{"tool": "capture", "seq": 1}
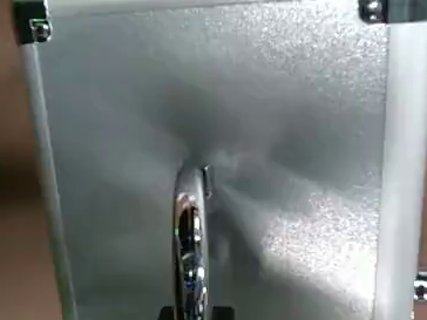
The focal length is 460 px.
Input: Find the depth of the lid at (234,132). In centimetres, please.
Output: 14.7 centimeters
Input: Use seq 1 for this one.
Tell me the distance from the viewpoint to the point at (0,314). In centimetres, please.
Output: 37.6 centimeters
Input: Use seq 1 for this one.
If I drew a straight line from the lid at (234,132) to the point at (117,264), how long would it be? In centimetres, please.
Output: 6.7 centimeters
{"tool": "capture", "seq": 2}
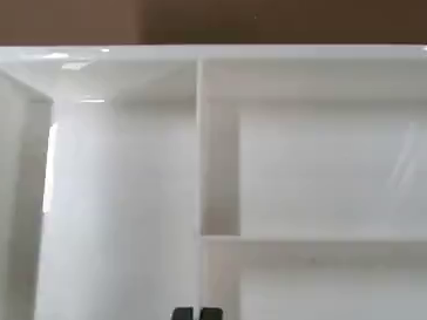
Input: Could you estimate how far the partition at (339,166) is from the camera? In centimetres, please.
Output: 19.3 centimeters
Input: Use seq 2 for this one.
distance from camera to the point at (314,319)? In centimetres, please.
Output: 18.3 centimeters
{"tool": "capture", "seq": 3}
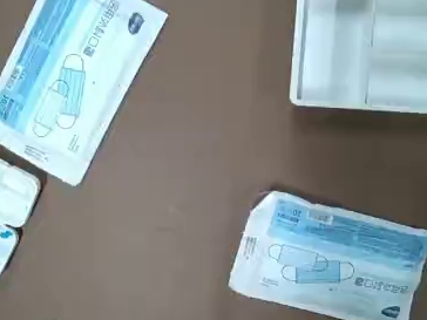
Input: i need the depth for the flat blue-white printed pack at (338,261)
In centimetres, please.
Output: 57.3 centimeters
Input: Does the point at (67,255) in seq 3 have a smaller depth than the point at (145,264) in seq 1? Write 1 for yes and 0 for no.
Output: 0
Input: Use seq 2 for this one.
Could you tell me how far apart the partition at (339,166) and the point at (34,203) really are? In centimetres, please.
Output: 13.1 centimeters
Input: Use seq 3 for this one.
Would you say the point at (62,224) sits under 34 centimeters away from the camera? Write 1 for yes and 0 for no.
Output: 0
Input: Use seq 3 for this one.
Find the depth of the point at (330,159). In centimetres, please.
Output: 57.6 centimeters
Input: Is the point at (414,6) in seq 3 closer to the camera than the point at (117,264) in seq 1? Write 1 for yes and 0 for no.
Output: 0
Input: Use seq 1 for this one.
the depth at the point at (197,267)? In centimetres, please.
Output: 12.8 centimeters
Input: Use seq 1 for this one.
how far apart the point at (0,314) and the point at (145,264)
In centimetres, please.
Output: 27.4 centimeters
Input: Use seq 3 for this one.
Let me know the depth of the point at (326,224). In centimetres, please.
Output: 56.9 centimeters
